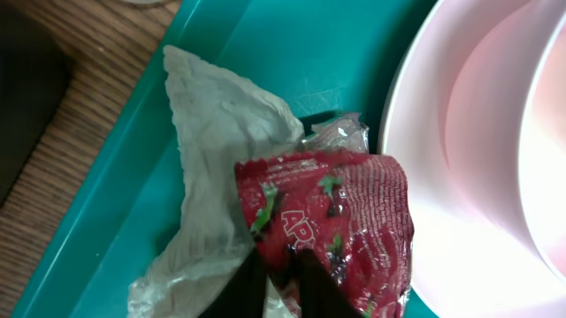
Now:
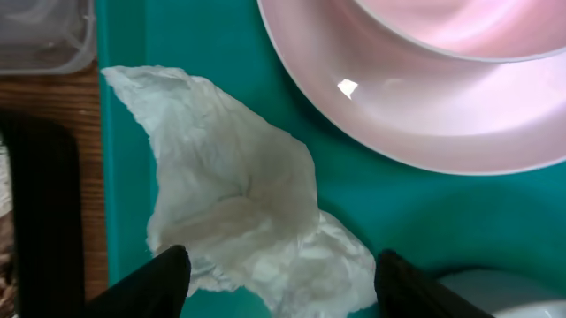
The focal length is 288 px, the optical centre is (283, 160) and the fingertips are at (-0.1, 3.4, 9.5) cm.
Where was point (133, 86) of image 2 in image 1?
[192, 81]
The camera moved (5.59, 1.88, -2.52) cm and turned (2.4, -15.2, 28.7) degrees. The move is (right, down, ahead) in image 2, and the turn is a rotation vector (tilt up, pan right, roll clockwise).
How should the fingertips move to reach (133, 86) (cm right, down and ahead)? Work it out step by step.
Same point in image 1: (192, 81)
Lens distortion: small
With the camera's turn undone = (192, 81) rotated by (-2.4, 15.2, -28.7) degrees = (247, 129)
Parallax in x = 247 - 133 = 114 px
Pixels from centre = 247 - 283 = -36 px
Depth = (focal length × move right - pixels from centre × move ahead) / parallax = (288 × 5.59 - (-36) × (-2.52)) / 114 = (1609.92 - 90.72) / 114 = 1519.2 / 114 = 13.3 cm
Right of the camera = (x - centre x) × depth / focal length = (133 - 283) × 13.3 / 288 = -6.9 cm
Down from the camera = (y - centre y) × depth / focal length = (86 - 160) × 13.3 / 288 = -3.4 cm
Offset = (right, down, depth) - fingertips = (-6.9, -3.4, 13.3) - (-0.1, 3.4, 9.5) = (-6.8, -6.8, 3.8) cm
Between the fingers? no
